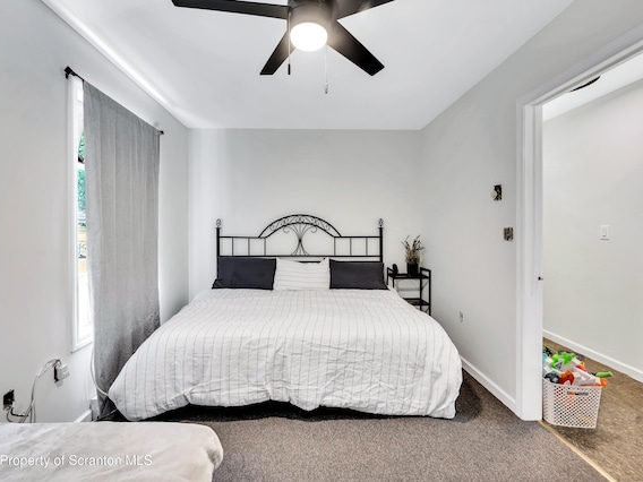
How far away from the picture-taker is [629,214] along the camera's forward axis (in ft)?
8.73

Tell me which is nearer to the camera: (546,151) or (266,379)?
(266,379)

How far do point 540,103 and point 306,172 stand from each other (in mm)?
2368

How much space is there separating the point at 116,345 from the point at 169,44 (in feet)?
6.89

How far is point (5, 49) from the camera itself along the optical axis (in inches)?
54.5

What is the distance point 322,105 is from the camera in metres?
2.99

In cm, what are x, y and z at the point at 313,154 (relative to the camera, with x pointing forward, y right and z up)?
(371, -11, 107)

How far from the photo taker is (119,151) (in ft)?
7.12

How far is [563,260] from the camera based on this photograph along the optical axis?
10.9ft

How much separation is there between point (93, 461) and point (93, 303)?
1340 millimetres

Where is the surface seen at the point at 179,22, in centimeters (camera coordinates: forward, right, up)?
(179, -85, 131)

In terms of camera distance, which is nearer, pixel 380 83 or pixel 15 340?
pixel 15 340

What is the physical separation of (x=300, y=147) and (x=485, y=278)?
2477 millimetres

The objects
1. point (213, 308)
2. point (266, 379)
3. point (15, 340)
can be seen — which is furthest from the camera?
point (213, 308)

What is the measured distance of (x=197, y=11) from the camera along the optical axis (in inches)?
66.4

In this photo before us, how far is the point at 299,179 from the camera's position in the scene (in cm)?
372

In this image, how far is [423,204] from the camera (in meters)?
3.73

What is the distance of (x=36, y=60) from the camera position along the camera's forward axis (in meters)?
1.56

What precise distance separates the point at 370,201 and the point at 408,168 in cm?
63

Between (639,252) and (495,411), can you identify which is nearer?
(495,411)

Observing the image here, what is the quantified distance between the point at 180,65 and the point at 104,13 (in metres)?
0.57

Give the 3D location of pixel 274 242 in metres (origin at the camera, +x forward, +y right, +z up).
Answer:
(3.75, -0.59, -0.02)

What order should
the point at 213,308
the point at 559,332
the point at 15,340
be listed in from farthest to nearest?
the point at 559,332 > the point at 213,308 > the point at 15,340
